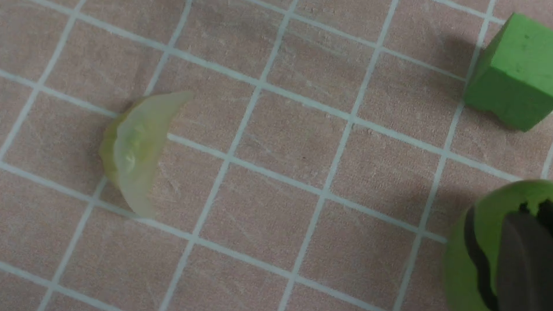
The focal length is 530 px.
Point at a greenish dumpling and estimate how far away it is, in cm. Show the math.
Position in the image: (136, 152)
Edges: (103, 133), (161, 152)
Size in the image = √((161 − 103)² + (152 − 133)²) = 61 px
Real size ≈ 2.6 cm
Depth = focal length × real size ÷ size in the image = 530 × 2.6 ÷ 61 = 22.6 cm
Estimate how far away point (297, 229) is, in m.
0.24
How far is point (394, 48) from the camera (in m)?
0.27
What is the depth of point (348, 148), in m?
0.26
